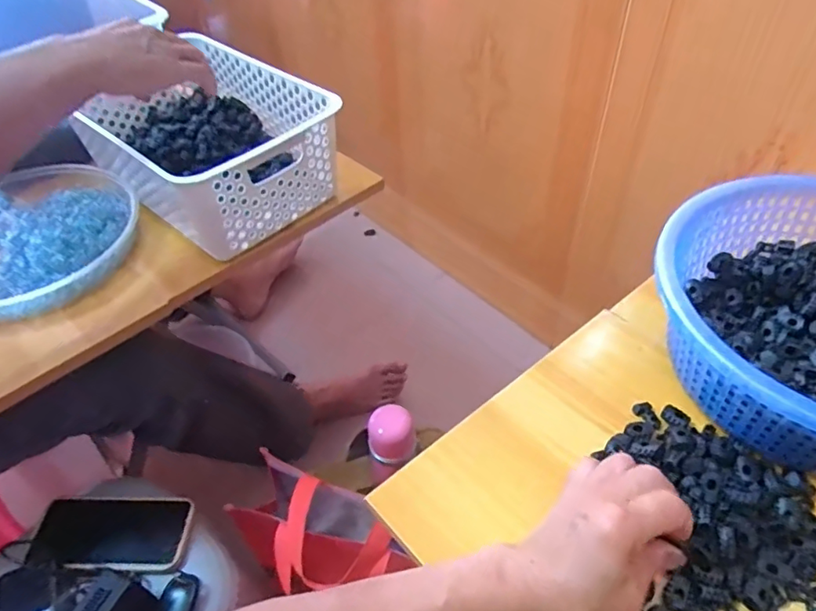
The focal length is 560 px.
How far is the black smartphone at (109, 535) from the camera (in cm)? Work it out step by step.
Edges: (38, 527), (189, 537)
Real size across the view ~ 16.4 cm
Size in the image = sqrt((189 - 38)**2 + (537 - 527)**2) = 151 px
Depth = focal length * real size / size in the image = 560 * 16.4 / 151 = 60.8 cm
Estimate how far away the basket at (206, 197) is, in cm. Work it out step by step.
Edges: (158, 216), (331, 91)
Real size across the view ~ 24.9 cm
Size in the image = sqrt((331 - 158)**2 + (216 - 91)**2) = 213 px
Depth = focal length * real size / size in the image = 560 * 24.9 / 213 = 65.5 cm
